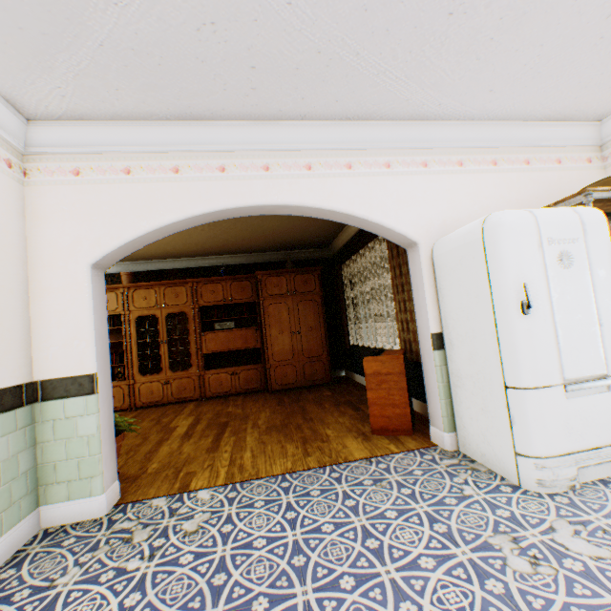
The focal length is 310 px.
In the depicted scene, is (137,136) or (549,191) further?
(549,191)

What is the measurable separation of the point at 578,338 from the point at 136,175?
12.3 ft

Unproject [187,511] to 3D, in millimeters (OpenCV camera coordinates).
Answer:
(-912, 1592, 2363)

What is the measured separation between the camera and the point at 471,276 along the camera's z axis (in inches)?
98.5

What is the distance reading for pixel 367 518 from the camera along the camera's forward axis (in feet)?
6.70

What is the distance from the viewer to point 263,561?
69.3 inches

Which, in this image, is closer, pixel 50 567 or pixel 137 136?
pixel 50 567

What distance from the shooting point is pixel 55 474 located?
2396mm

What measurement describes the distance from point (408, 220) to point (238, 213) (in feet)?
5.50

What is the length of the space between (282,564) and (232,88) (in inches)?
127

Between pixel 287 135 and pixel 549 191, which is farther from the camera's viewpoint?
pixel 549 191

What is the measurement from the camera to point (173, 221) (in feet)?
8.87

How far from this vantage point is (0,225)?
2244 millimetres

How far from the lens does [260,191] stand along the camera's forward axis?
2838 millimetres

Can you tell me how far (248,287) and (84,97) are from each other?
464 cm

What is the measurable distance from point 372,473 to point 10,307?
3137 mm

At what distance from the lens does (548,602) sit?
1344 millimetres

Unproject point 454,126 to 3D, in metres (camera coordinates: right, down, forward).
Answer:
(1.51, -1.81, 3.09)

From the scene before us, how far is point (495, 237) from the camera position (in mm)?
2270

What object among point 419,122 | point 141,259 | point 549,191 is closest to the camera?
point 419,122

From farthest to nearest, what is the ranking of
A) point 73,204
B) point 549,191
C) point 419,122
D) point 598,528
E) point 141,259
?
1. point 141,259
2. point 549,191
3. point 419,122
4. point 73,204
5. point 598,528

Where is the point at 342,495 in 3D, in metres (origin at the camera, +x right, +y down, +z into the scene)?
(0.28, 1.46, 2.34)

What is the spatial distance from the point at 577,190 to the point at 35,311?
5.44 m
